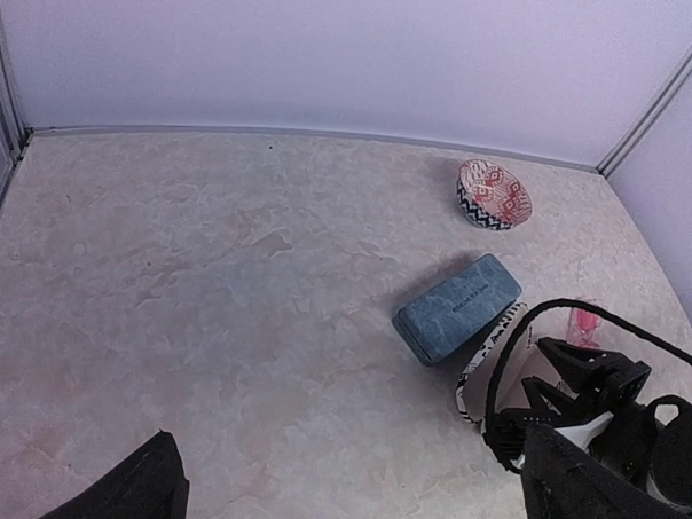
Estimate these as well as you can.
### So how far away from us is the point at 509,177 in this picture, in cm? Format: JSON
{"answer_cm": 55.7}

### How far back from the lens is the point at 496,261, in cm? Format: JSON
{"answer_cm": 47.0}

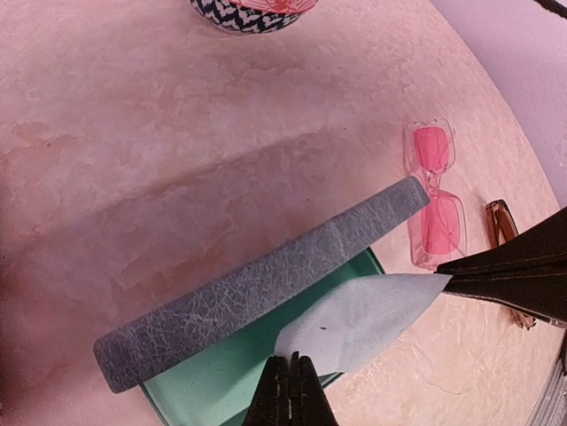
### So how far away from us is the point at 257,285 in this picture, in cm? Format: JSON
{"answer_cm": 9.6}

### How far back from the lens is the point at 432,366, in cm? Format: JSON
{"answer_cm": 21.4}

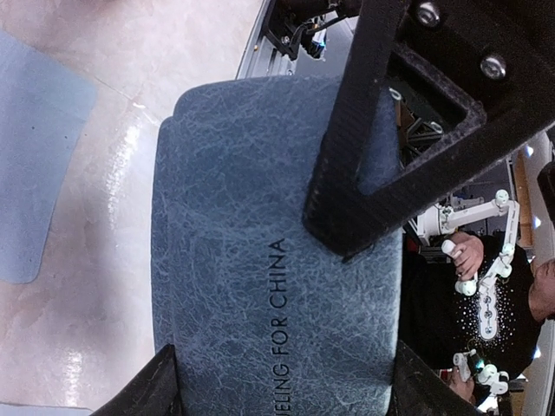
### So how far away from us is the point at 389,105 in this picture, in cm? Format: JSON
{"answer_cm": 7.5}

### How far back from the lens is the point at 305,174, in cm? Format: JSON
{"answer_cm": 7.8}

